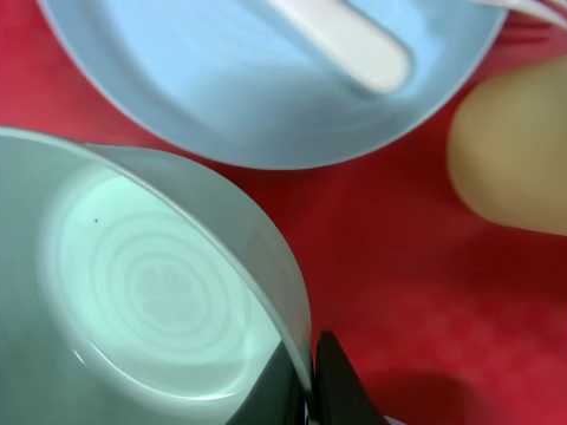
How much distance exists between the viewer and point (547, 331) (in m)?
0.18

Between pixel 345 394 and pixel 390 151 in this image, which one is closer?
pixel 345 394

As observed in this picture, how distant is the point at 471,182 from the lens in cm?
15.6

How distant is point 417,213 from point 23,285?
152mm

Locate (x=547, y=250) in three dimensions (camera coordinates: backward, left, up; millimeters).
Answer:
(-177, -129, -19)

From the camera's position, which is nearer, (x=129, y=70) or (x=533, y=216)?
(x=533, y=216)

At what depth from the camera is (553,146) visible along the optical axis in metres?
0.10

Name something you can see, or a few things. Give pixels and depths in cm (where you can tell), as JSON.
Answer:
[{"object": "plate", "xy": [230, 82], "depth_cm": 16.5}, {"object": "pale blue round bowl", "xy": [137, 283]}]

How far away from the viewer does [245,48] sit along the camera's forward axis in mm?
163

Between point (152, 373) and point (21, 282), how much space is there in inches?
1.84

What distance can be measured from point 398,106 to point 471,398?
155 millimetres

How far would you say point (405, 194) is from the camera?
175 millimetres

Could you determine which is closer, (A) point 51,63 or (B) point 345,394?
(B) point 345,394

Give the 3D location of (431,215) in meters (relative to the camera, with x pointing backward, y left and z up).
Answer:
(-0.176, -0.070, -0.001)

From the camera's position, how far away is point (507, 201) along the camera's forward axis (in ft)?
0.44

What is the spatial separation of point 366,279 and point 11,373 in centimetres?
13.7

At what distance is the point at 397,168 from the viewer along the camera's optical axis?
0.17 meters

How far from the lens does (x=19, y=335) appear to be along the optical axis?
0.384 feet
